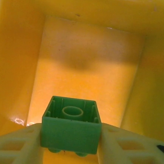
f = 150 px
To point straight at the green brick located at x=71, y=125, the robot's hand shifts in its camera picture up.
